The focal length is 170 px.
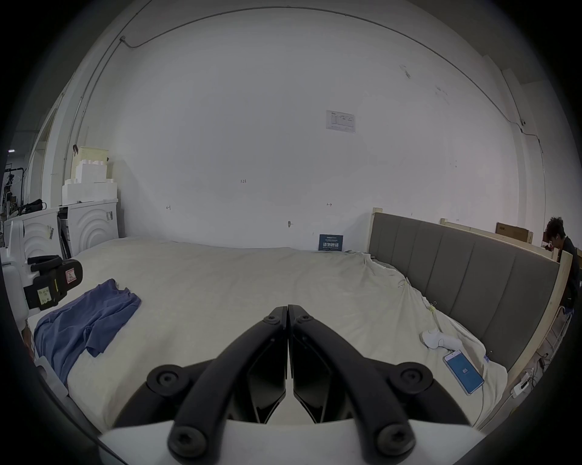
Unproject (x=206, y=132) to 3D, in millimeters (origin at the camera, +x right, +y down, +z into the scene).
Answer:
(-632, -751, 1050)

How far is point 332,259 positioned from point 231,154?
981mm

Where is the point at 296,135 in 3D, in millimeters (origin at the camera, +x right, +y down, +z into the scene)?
(40, -682, 1082)

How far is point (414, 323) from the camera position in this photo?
398mm

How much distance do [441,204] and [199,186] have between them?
81.74 inches

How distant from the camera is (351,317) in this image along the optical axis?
18.48 inches

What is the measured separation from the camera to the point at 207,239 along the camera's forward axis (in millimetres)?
1203

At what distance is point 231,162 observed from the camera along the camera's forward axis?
110.6 centimetres

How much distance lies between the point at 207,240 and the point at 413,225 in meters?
1.314

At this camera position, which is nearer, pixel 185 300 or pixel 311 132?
pixel 185 300

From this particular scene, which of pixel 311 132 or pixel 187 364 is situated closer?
pixel 187 364

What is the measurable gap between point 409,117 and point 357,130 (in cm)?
59.0

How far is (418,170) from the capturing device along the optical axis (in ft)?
3.716

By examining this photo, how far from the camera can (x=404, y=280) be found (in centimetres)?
63.7

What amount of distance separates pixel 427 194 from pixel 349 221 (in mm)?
801

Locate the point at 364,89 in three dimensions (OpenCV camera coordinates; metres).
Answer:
(0.599, -1.171, 0.994)

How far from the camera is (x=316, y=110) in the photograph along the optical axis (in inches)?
41.10

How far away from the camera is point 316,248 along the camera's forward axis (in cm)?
123.7

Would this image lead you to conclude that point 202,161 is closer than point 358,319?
No

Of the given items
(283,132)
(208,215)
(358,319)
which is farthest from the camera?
(208,215)

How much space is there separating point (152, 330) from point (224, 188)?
1015mm

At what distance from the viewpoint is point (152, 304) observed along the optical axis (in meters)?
0.412

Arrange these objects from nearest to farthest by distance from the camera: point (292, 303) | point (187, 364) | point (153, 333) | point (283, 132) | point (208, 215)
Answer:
point (187, 364) → point (153, 333) → point (292, 303) → point (283, 132) → point (208, 215)
